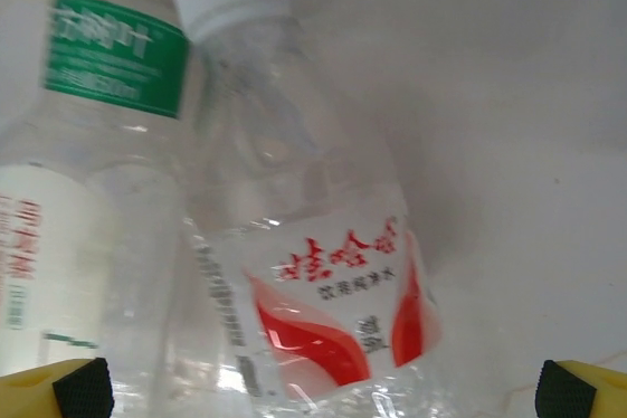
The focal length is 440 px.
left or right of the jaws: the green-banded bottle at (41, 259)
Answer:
left
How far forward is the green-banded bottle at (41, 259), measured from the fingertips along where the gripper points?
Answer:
about 3.1 cm
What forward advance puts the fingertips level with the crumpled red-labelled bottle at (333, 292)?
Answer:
about 2.1 cm
